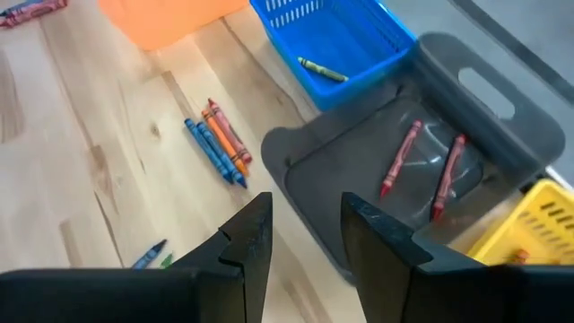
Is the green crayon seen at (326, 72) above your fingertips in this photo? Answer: Yes.
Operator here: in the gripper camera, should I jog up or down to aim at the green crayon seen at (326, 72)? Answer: Up, as the camera sees it.
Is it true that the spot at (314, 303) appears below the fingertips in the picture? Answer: Yes.
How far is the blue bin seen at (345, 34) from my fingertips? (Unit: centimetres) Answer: 30.2 cm in a straight line.
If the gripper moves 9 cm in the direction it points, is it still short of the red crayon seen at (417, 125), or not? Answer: yes
